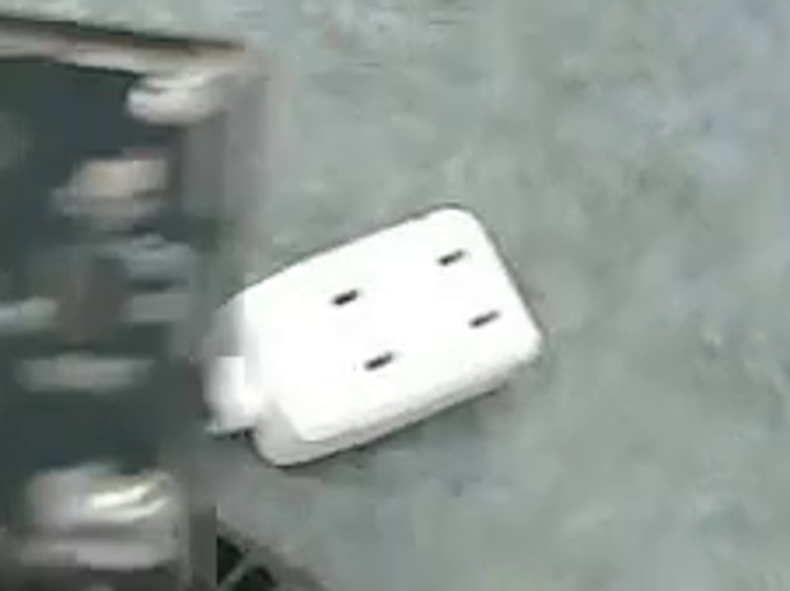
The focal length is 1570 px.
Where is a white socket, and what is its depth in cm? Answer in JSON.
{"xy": [379, 326], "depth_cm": 26.0}
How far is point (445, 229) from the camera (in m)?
0.273
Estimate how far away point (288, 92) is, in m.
0.296
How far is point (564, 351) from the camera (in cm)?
28.9
